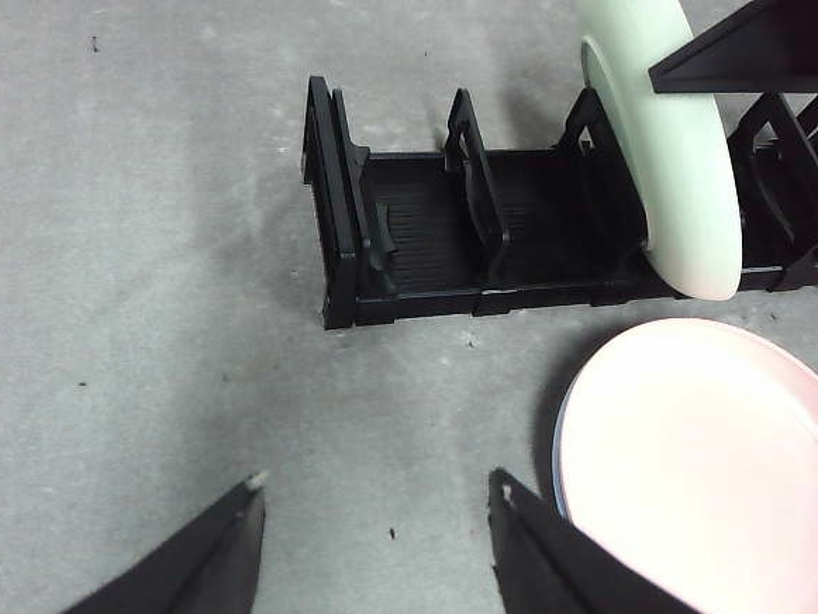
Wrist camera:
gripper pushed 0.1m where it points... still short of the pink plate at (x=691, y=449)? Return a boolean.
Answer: true
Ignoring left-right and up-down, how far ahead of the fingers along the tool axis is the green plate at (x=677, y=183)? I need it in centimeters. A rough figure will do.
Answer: 18cm
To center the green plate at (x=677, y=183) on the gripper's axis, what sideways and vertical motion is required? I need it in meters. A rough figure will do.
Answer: right: 0.13m, up: 0.04m
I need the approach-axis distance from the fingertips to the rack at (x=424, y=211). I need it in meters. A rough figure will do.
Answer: 0.31m
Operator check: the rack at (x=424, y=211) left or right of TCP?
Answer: right
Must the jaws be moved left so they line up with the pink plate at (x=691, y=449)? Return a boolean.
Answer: false
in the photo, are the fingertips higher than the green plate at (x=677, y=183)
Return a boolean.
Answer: false
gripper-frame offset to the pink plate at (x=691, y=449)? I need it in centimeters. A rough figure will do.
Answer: right: 18cm, down: 12cm, forward: 22cm
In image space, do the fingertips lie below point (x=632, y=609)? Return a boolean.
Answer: false
